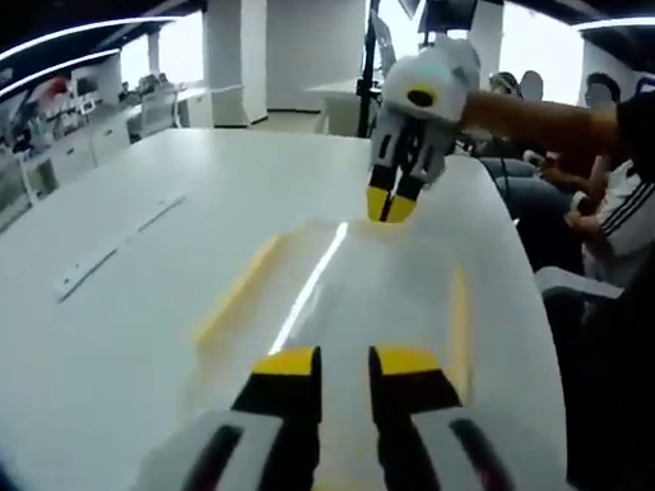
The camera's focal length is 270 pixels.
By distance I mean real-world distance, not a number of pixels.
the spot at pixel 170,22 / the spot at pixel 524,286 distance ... 250.9 in
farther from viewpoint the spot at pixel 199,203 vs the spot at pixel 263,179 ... The spot at pixel 263,179
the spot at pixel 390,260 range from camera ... 12.3 in
